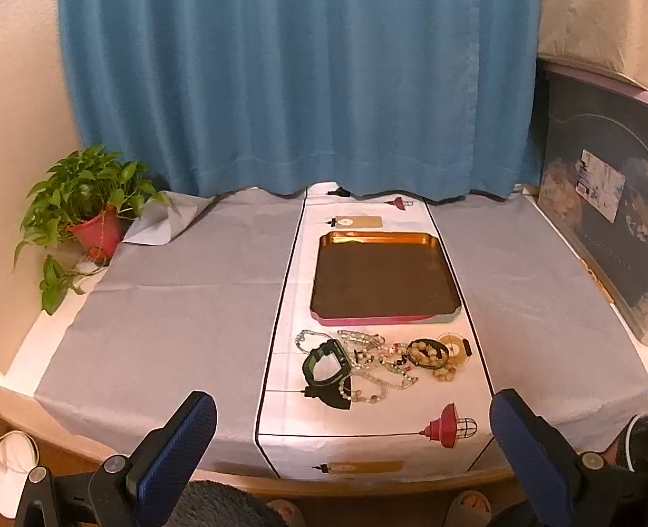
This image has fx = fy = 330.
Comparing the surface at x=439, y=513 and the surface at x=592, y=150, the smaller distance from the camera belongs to the surface at x=592, y=150.
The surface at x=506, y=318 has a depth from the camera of 19.1 in.
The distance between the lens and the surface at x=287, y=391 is 16.6 in.
